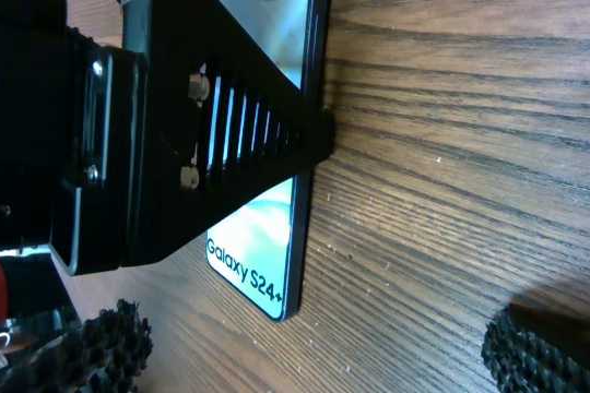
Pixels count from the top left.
Operator: left/right distance from the fingertips to the phone
(in centimetres)
Robot: 3.3 cm to the left
Operator: How much farther forward along the tool axis is the phone than the fingertips, in centimetres?
Robot: 7.2 cm
